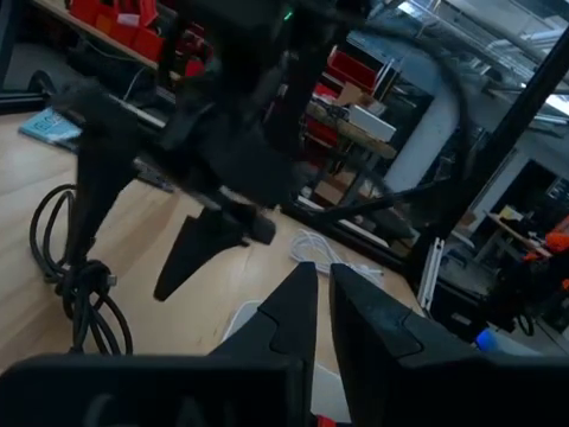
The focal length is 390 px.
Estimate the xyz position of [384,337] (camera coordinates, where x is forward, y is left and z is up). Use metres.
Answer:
(0.066, -0.017, -0.022)

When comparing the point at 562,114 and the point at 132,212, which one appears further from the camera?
the point at 562,114

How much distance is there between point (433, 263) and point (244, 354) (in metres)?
0.812

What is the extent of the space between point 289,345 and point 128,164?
7.78 inches

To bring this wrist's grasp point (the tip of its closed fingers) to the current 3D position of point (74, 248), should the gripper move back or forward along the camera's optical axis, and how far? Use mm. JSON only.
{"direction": "forward", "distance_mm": 128}

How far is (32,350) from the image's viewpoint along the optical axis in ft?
0.898

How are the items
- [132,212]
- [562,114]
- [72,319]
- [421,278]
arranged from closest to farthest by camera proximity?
[72,319], [132,212], [421,278], [562,114]

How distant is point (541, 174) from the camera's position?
4583 mm

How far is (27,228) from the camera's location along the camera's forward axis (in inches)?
14.99

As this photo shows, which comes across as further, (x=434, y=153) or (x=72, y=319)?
(x=434, y=153)

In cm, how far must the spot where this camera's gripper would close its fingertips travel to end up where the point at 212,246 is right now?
20.3

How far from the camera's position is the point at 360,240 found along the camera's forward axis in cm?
85.3

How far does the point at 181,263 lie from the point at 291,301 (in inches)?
8.91

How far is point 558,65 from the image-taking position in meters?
0.710

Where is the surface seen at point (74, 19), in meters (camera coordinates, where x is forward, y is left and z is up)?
(2.066, 1.125, 1.037)

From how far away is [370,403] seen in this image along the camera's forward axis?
2.85 inches

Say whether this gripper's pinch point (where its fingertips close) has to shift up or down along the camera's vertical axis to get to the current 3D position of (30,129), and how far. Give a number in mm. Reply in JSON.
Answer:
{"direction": "up", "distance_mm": 138}

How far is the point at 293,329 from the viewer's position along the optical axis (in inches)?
2.68

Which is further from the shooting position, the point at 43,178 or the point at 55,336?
the point at 43,178

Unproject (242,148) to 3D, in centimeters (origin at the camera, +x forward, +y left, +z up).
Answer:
(23.9, 2.6, 4.0)

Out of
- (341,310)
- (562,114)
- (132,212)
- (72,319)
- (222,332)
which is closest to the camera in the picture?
(341,310)

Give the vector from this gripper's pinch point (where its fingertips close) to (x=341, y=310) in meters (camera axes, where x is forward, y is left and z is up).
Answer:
(-0.020, -0.001, -0.003)

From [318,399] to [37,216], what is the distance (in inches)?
12.69

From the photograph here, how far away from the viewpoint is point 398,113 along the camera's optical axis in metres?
4.458

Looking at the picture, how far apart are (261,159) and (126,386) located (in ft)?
0.693

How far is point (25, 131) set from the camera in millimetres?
544

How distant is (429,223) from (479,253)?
4208 mm
